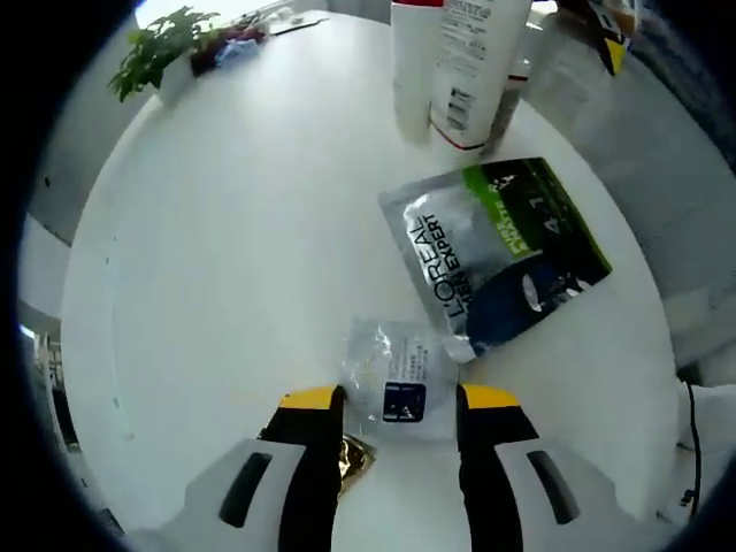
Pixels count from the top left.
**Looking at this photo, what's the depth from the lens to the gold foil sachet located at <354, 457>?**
11.2 cm, roughly.

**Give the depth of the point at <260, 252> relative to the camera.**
Close to 14.8 cm.

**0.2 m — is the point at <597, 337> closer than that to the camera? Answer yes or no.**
Yes.

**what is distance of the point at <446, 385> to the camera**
About 12.1 cm from the camera.

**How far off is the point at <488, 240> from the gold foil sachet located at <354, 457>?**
About 15.3 cm apart.

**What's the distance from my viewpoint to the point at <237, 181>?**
It's about 17.0 cm away.

